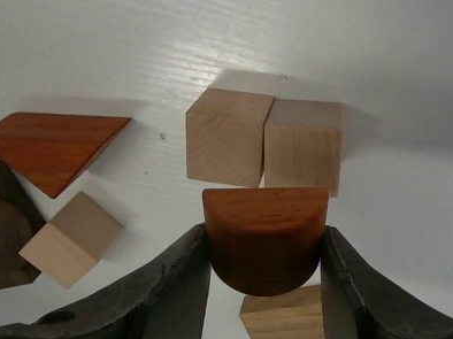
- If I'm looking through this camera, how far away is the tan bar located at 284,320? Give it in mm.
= 238
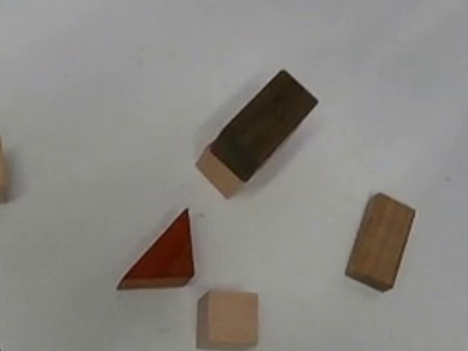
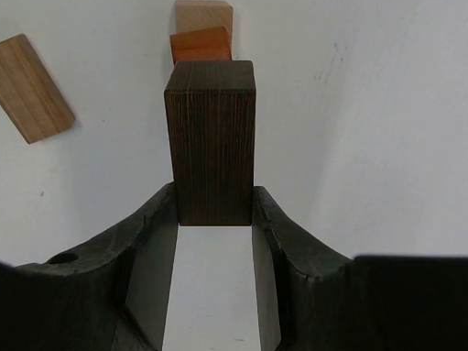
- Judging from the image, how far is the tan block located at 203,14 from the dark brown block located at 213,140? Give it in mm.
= 91
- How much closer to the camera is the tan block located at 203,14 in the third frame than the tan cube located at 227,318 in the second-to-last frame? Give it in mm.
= 222
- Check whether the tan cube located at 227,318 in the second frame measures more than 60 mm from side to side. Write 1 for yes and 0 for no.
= 0
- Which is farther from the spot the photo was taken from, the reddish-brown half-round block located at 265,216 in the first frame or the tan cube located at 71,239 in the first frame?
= tan cube
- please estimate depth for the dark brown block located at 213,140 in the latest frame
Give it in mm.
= 127
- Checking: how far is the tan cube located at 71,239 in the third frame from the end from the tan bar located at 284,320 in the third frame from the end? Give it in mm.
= 113
